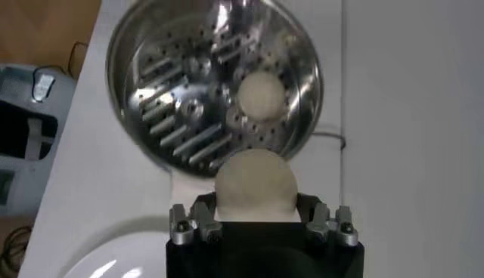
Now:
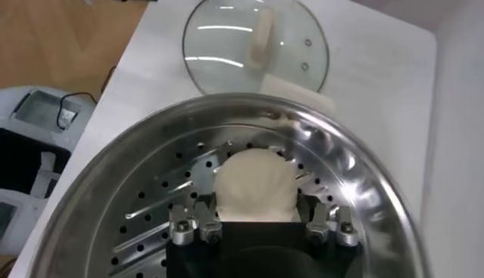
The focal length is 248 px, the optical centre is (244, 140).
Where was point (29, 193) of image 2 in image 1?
[23, 157]
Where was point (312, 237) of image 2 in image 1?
on the gripper
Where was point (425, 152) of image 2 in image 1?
[342, 49]
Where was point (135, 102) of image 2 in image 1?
hidden
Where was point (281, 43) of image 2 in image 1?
out of view
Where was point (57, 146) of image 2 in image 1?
[41, 113]
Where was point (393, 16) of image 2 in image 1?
out of view
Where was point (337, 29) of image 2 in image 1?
out of view
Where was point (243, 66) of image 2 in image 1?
out of view
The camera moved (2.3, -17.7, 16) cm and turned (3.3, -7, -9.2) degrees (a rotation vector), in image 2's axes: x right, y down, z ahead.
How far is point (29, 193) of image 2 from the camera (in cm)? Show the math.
Match in image 1: (23, 157)
Lens distortion: small
With the camera's turn undone = (23, 157) rotated by (-3.3, 7, 9.2) degrees = (71, 139)
Parallax in y = 139 - 193 = -54 px
Pixels from centre = 139 - 140 = -1 px
Depth = (focal length * move down - pixels from centre * move ahead) / parallax = (248 * (-17.7) - (-1) * 16) / (-54) = (-4389.6 - (-16)) / (-54) = -4373.6 / (-54) = 81.0 cm
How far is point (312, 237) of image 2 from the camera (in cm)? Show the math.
Match in image 1: it moves with the camera, so can't triangulate
Estimated depth ≈ 14.8 cm
